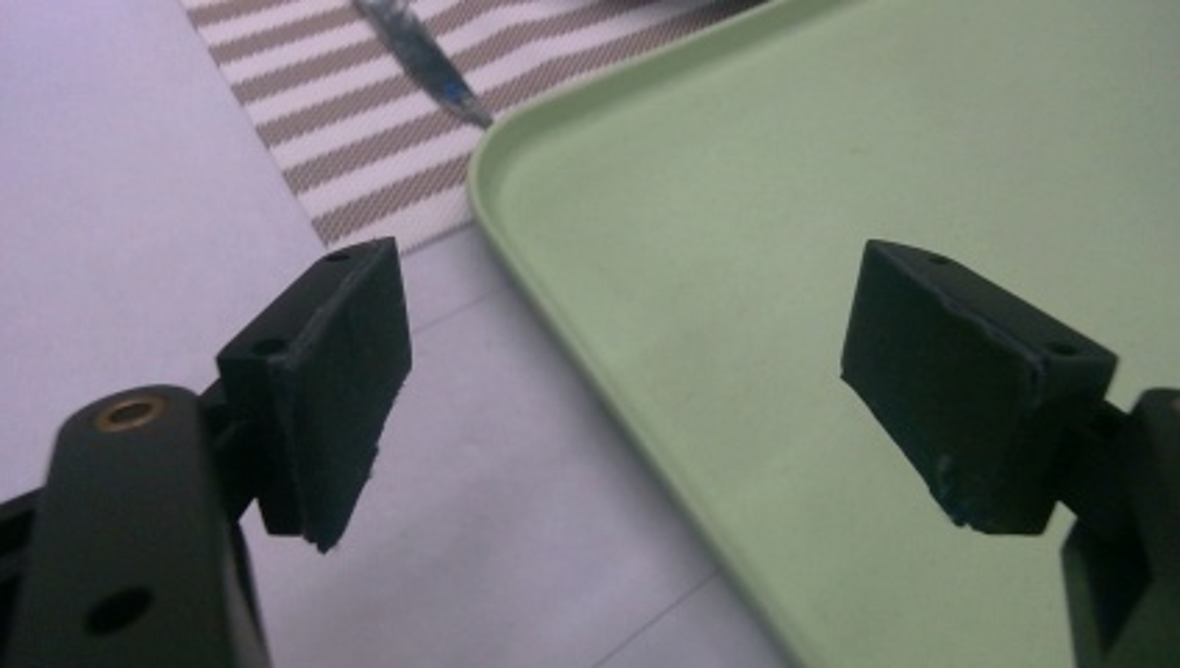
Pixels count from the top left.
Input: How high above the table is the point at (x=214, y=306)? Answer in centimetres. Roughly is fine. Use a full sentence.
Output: The point at (x=214, y=306) is 0 centimetres above the table.
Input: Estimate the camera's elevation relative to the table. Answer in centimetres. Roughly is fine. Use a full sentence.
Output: The lens's height over the table is 15 centimetres.
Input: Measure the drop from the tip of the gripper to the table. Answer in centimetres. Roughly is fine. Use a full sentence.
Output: The fingertips are 5 centimetres off the table.
